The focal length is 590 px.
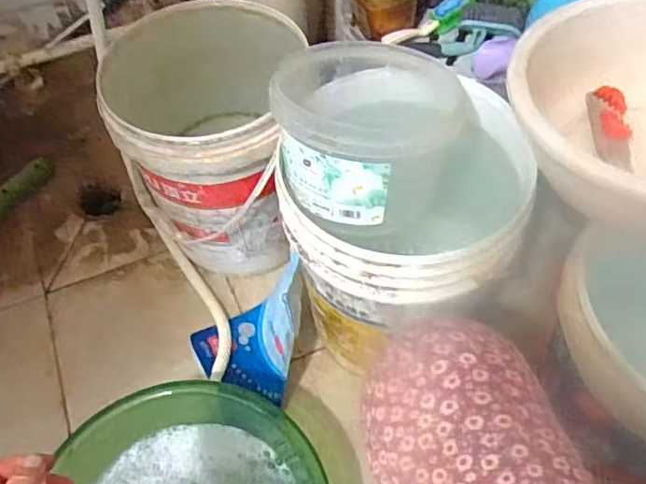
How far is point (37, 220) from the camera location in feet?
3.77

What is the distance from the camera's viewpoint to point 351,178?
62.1 centimetres

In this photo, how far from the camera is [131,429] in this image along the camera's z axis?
0.80 meters

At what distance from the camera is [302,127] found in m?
0.60

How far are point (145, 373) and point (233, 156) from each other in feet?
1.31

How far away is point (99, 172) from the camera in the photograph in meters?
1.12

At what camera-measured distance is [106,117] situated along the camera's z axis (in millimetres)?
791

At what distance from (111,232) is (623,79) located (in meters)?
0.86

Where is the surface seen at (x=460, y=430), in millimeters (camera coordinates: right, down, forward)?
(91, 124, 385)

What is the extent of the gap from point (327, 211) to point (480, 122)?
0.860 ft

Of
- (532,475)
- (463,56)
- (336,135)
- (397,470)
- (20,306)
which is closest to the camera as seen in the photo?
(532,475)

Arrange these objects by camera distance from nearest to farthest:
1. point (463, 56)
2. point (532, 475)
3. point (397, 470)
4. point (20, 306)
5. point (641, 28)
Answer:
point (532, 475) < point (397, 470) < point (641, 28) < point (463, 56) < point (20, 306)

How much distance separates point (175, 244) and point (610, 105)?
2.292 feet

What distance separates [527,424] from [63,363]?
794mm

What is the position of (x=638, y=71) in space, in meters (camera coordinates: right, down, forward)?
(0.380, -0.206, 0.712)

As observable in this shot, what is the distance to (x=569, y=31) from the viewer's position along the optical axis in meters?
0.70

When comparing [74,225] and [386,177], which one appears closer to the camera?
[386,177]

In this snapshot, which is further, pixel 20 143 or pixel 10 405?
pixel 20 143

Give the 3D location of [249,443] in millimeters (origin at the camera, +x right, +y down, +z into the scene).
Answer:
(-99, 273, 799)

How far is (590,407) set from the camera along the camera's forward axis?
0.66 metres

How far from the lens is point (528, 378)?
0.41 meters

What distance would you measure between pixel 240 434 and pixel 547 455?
20.07 inches

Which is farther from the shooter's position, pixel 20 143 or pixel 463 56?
pixel 20 143
